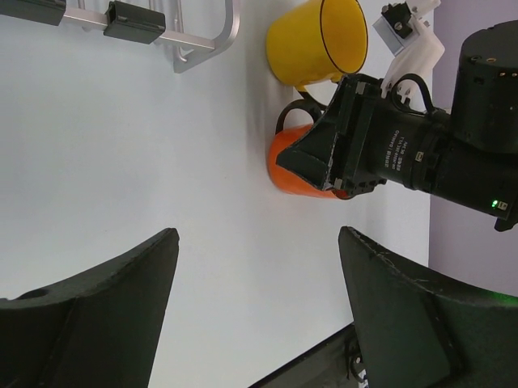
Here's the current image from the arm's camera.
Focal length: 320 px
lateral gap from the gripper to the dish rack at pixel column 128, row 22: Left by 7.8 cm.
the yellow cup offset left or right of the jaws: Right by 5.8 cm.
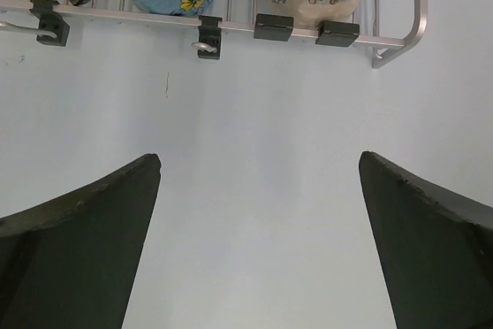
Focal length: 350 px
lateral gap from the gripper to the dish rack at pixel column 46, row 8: Left by 16.9 cm.
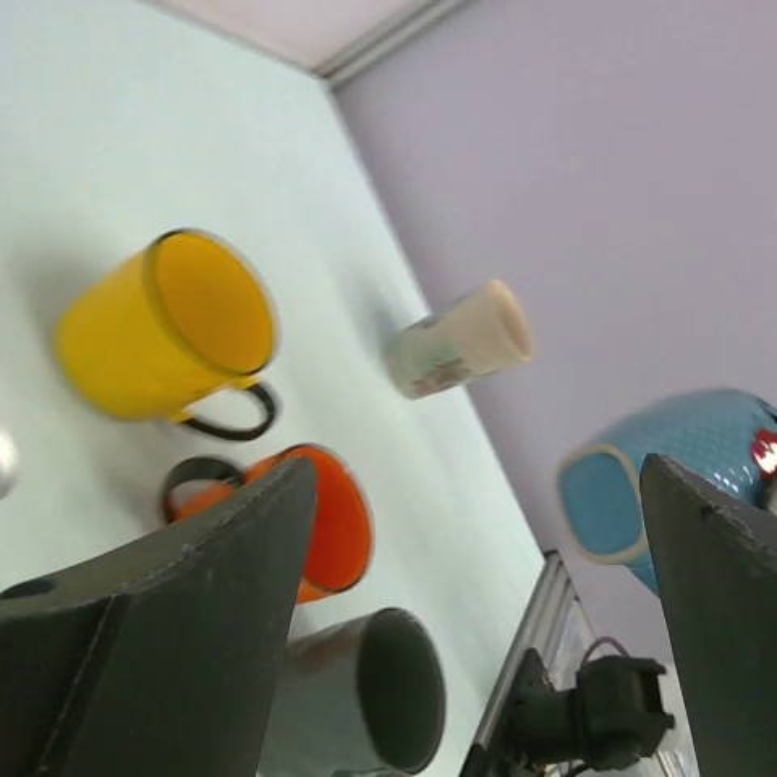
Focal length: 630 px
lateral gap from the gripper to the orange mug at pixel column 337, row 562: Left by 8.8 cm.
